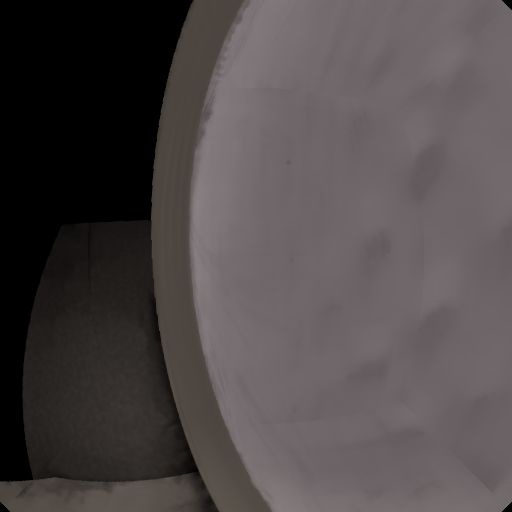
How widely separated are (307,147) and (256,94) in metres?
0.203

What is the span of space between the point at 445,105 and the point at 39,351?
2313 mm

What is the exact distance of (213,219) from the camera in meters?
0.549

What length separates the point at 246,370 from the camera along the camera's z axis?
41.2 centimetres

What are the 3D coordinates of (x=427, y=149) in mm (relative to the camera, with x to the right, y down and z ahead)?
(124, -77, 106)

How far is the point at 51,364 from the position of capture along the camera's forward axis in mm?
980

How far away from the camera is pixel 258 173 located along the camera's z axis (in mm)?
327

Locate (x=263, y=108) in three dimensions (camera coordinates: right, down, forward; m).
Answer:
(0.013, -0.246, 0.299)

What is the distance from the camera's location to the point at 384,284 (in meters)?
0.153

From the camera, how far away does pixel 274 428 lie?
316mm

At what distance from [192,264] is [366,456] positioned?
2.658ft

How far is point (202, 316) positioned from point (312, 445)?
0.587 m

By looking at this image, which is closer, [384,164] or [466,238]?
[466,238]

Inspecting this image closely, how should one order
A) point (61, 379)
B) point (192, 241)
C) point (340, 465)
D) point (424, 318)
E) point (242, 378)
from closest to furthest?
point (424, 318) < point (340, 465) < point (242, 378) < point (192, 241) < point (61, 379)

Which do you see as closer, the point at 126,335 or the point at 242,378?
the point at 242,378

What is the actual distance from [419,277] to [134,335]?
1895 millimetres

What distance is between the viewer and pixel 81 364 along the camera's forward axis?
1.122 meters

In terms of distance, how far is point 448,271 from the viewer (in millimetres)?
103

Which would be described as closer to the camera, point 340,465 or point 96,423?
point 340,465

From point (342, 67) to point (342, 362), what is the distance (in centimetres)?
31.5

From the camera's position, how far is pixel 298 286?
25.5 centimetres

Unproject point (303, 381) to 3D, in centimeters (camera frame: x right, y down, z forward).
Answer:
(6.3, 16.7, 24.7)

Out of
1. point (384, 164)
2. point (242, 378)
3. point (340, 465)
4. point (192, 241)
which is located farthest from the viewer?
point (192, 241)
